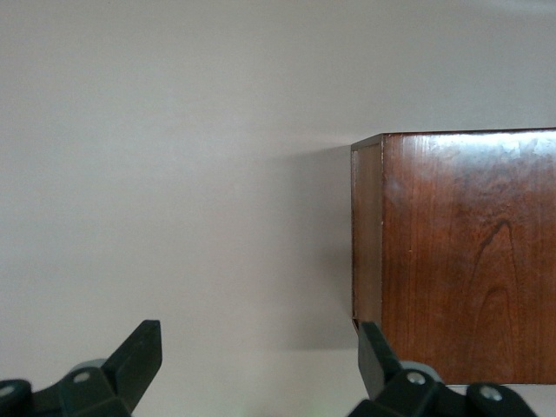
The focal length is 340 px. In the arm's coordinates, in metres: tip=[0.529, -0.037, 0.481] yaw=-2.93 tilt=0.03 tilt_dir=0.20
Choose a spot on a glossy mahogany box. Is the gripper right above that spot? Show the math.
Glossy mahogany box: pixel (454, 208)
Going straight down, the gripper lands at: (282, 222)
Offset right in the picture ~ 0.224 m
Offset up in the picture ~ 0.040 m
Picture right, in the arm's axes = (cos(yaw), sin(yaw)) = (cos(-2.93), sin(-2.93)) = (-0.978, -0.210)
Picture up, in the arm's axes = (-sin(yaw), cos(yaw)) = (0.210, -0.978)
Move = offset right * picture right + offset up * picture up = 0.224 * (-0.978, -0.210) + 0.040 * (0.210, -0.978) = (-0.211, -0.086) m
Target = tip + move = (0.529, -0.037) + (-0.211, -0.086) = (0.318, -0.123) m
Distance to move = sqrt((-0.211)**2 + (-0.086)**2) = 0.228 m
Lined up (within 0.02 m)? 0.228 >= 0.02, so no
